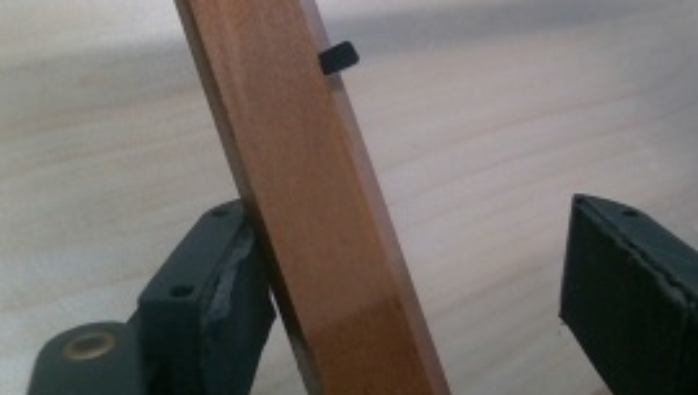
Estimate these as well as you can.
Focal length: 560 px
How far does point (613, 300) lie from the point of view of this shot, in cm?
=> About 7.9 centimeters.
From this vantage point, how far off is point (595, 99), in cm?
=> Roughly 24.0 centimeters from the viewpoint.
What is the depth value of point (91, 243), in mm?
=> It's about 143 millimeters away.
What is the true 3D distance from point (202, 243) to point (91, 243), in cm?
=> Just about 7.8 centimeters.
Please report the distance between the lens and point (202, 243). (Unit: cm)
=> It's 8.0 centimeters away.
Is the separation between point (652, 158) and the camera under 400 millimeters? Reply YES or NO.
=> YES
